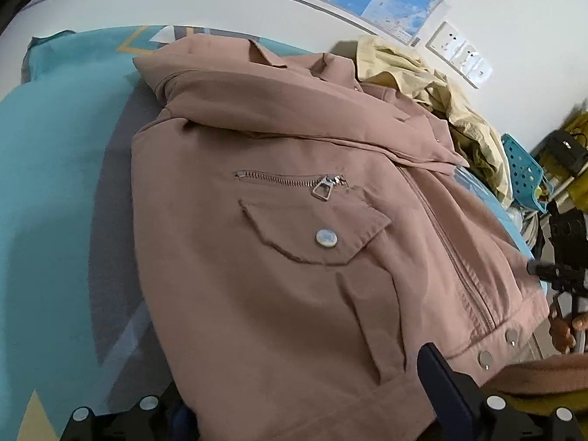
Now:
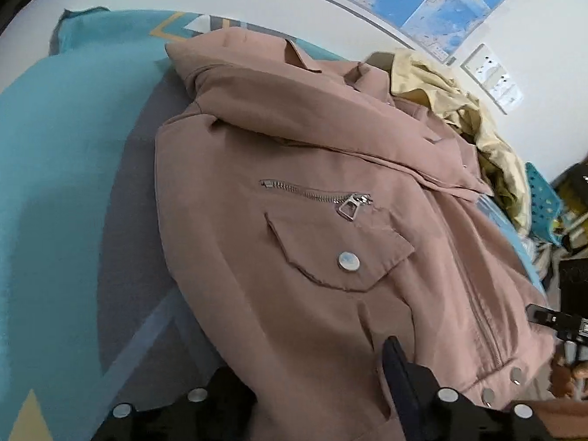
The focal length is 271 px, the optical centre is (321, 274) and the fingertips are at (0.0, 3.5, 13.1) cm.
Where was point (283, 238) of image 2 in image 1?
[259, 222]
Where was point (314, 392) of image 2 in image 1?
[297, 363]
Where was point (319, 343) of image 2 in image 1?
[300, 316]
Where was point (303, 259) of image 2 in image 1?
[281, 240]
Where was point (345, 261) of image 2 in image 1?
[322, 239]
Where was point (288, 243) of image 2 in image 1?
[265, 227]
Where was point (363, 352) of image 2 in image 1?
[345, 321]
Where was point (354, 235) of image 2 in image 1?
[329, 213]
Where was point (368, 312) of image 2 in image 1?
[348, 282]
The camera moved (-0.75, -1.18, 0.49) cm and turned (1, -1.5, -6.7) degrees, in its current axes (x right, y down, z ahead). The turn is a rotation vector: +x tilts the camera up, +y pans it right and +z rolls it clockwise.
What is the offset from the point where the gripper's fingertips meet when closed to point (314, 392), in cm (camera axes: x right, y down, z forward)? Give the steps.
In image 1: (297, 363)
Lens distortion: too large to triangulate
Depth by eye ≈ 11.5 cm
Right of the camera ≈ -0.3 cm
Down from the camera ≈ 5.4 cm
Offset = (right, down, depth) − fingertips = (-0.3, 5.4, 11.5) − (0.0, 3.5, 13.1) = (-0.3, 1.9, -1.6) cm
Is that point where the fingertips would close? maybe
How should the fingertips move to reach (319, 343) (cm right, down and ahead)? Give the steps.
In image 1: (300, 316)
Lens distortion: small
Without the rotation = (300, 316) rotated by (-1, 1.5, 6.7) degrees = (302, 318)
Parallax in y = 318 − 343 = -25 px
Pixels from centre = 318 − 274 = 44 px
Depth = (focal length × move down − pixels from centre × move ahead) / parallax = (271 × (-1.18) − 44 × 0.49) / (-25) = (-319.78 − 21.56) / (-25) = -341.34 / (-25) = 13.7 cm
Right of the camera = (x − centre x) × depth / focal length = (319 − 321) × 13.7 / 271 = -0.1 cm
Down from the camera = (y − centre y) × depth / focal length = (343 − 274) × 13.7 / 271 = 3.5 cm
Offset = (right, down, depth) − fingertips = (-0.1, 3.5, 13.7) − (0.0, 3.5, 13.1) = (-0.1, 0.0, 0.6) cm
Is that point where the fingertips would close? maybe
